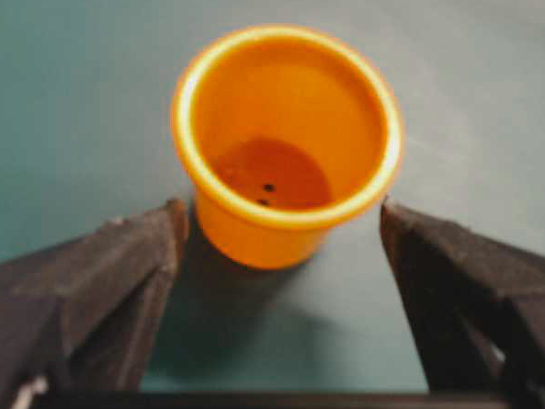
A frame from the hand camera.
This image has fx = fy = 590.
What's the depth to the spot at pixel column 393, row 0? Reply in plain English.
Roughly 24.7 centimetres from the viewpoint.
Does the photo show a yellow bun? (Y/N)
N
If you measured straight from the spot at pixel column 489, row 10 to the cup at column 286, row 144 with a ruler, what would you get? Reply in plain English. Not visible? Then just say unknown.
I'd say 12.4 centimetres.
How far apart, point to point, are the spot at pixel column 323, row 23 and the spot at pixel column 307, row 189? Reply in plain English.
The distance is about 8.2 centimetres.
